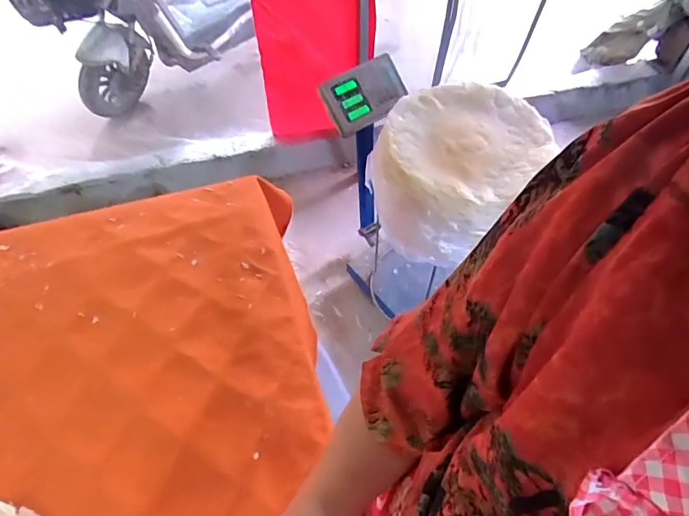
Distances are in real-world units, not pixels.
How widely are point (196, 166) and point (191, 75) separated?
2.079ft

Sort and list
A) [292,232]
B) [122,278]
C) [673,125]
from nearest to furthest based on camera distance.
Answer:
[673,125] < [122,278] < [292,232]

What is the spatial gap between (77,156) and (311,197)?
0.929 metres

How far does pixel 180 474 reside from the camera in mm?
535

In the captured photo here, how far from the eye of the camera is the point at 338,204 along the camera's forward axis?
1749 millimetres

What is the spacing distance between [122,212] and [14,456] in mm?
399

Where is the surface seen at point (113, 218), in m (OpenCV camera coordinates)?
(-0.392, -0.067, 0.780)

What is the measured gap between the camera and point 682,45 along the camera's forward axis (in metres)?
2.070

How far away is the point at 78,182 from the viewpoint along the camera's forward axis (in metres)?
1.821

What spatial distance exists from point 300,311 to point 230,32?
1818mm

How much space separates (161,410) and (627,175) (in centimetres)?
57.4

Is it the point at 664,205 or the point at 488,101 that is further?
the point at 488,101

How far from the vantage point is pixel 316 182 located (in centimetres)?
192.4

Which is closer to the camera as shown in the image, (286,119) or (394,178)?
(394,178)

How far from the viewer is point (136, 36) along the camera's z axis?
2006 millimetres

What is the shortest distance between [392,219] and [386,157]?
0.485 feet

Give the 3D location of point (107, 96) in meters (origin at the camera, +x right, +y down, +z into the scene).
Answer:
(-1.059, -0.725, 2.059)

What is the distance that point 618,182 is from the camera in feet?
0.584

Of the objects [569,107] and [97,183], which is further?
[569,107]

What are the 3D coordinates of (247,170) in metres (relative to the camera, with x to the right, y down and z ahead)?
(-0.396, -0.356, 1.860)

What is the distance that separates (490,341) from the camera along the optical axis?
0.224m

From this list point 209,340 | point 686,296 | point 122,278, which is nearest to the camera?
point 686,296

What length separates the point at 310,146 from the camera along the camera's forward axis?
1.782 m
